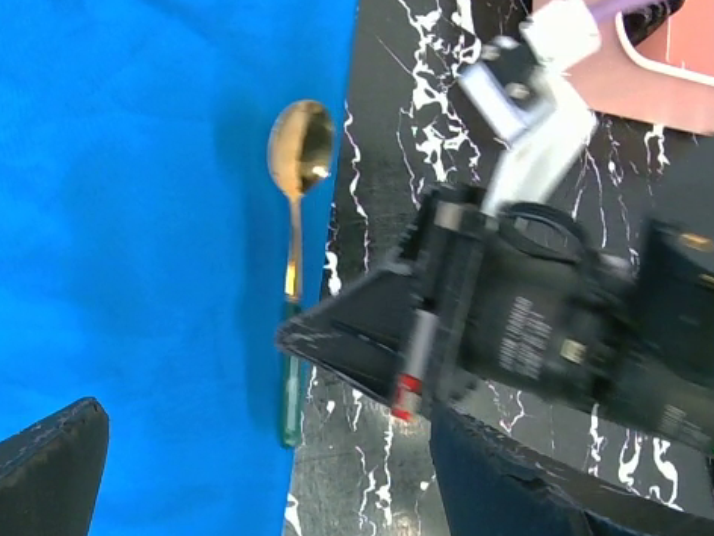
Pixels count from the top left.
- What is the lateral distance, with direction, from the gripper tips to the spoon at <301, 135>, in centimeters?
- Right by 1.2 cm.
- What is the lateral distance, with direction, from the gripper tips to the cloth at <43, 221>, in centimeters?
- Left by 12.6 cm.
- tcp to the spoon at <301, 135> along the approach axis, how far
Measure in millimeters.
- Around 188 mm.
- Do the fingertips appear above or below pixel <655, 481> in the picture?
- Above.
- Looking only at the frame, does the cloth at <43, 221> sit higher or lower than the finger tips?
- Higher.
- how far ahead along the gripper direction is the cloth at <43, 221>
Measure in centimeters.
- Around 17.0 cm.
